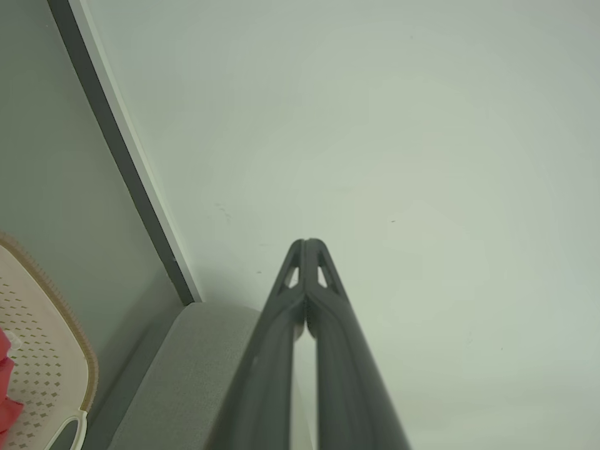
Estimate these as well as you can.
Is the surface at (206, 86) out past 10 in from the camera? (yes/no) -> yes
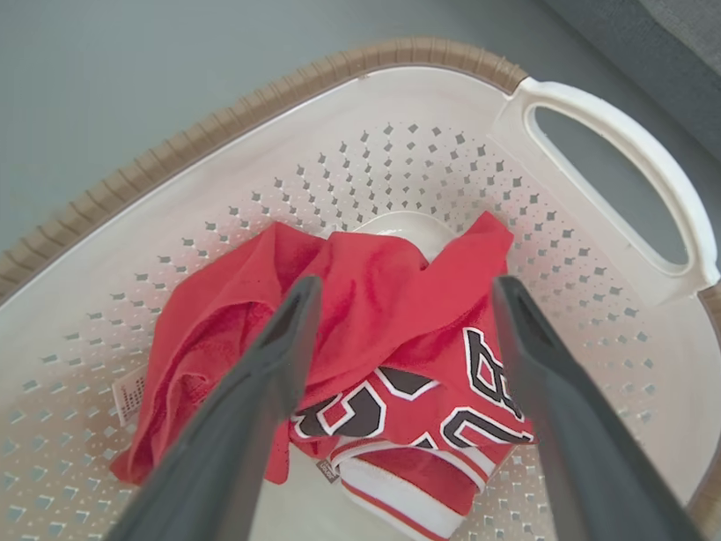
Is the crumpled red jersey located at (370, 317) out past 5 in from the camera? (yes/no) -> yes
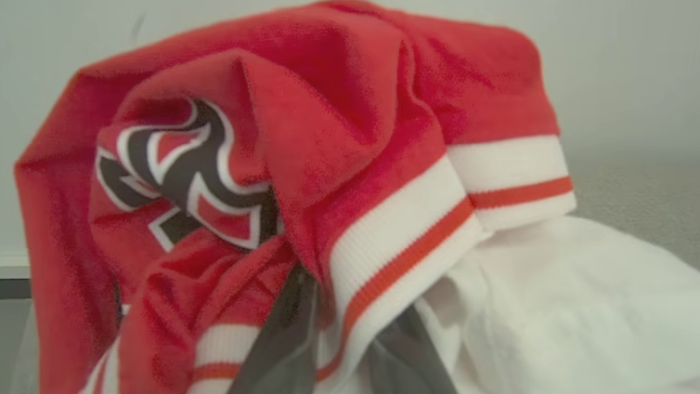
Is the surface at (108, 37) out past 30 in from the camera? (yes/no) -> no
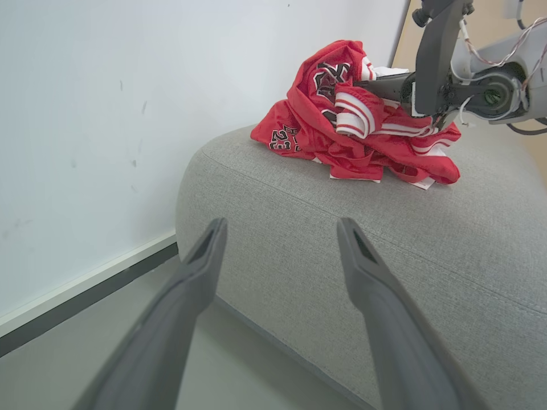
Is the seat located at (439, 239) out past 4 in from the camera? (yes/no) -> yes
